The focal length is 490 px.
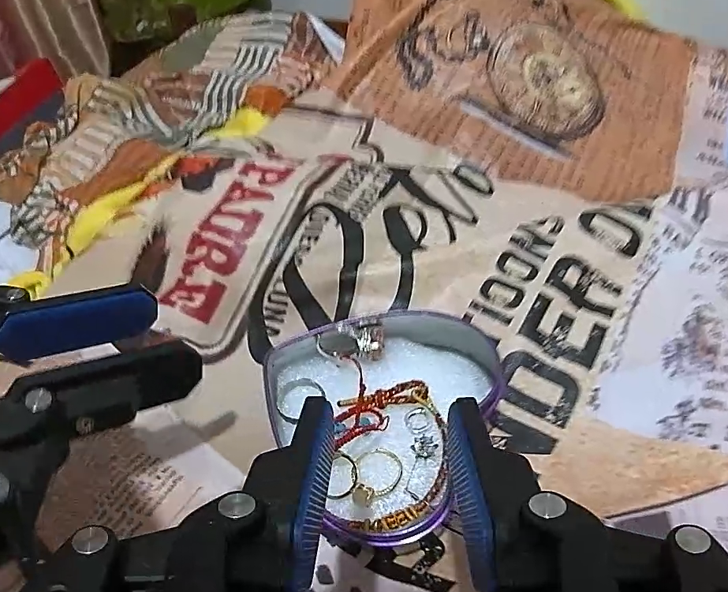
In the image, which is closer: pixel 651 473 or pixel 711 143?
pixel 651 473

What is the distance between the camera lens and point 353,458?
0.19m

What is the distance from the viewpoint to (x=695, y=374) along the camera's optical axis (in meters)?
0.20

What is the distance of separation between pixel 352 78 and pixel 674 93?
378mm

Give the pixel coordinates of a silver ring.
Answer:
(298,388)

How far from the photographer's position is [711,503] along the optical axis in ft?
0.47

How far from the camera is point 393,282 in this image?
25.2 cm

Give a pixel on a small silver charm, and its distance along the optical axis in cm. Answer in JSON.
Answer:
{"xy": [367, 337], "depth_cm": 21.6}

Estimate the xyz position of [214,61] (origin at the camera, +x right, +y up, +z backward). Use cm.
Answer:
(-30.4, 47.2, -87.1)

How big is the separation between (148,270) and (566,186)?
1.117 feet

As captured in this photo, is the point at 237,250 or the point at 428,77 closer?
the point at 237,250

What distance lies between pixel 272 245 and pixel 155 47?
1.45m

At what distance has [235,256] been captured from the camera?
271 millimetres

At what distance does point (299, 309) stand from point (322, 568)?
133 mm

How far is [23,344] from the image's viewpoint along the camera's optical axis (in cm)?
12.4

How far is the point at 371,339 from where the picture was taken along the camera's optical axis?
0.22 metres

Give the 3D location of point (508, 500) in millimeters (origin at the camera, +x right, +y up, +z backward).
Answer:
(26, -37, -81)

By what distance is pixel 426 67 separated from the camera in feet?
1.41

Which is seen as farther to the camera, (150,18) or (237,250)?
(150,18)
